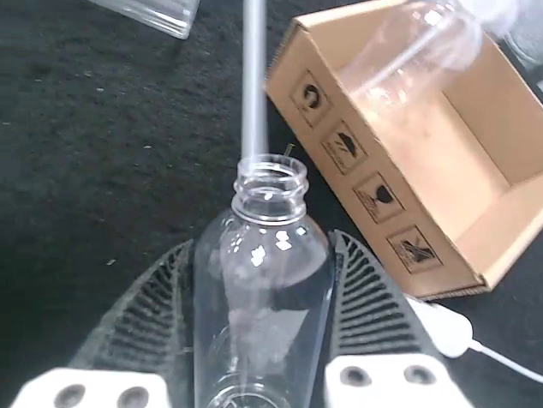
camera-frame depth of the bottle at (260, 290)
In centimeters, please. 10.8 centimeters.
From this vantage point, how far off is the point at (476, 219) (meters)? 0.269 meters.
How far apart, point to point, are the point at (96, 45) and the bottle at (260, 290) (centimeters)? 16.8 centimeters.
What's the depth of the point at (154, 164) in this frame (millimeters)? 191 millimeters.
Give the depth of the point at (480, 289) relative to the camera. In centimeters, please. 18.0 centimeters.
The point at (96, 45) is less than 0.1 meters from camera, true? No.
